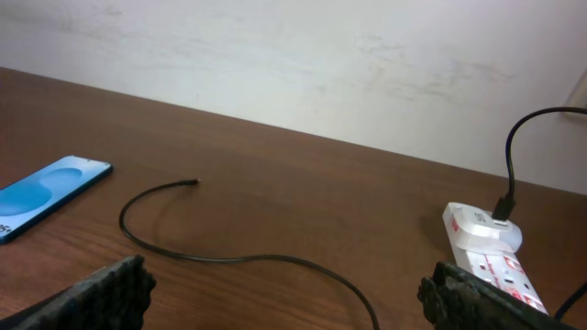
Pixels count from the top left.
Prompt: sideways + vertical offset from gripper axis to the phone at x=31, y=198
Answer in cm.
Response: To center the phone at x=31, y=198 on the tool axis, the gripper moves 30.0 centimeters left and 10.6 centimeters down.

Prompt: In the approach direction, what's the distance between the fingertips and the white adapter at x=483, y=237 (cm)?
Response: Something like 19.1 centimeters.

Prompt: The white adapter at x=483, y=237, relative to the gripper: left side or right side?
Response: Right, that's it.

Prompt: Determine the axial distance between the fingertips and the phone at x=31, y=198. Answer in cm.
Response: 21.9 centimeters more.

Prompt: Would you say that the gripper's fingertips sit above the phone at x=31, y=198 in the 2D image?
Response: No.

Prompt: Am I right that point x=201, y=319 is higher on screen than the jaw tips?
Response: No.

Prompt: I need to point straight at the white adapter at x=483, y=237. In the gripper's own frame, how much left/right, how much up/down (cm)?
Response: It's 21.0 centimeters right and 13.7 centimeters down in the gripper's frame.

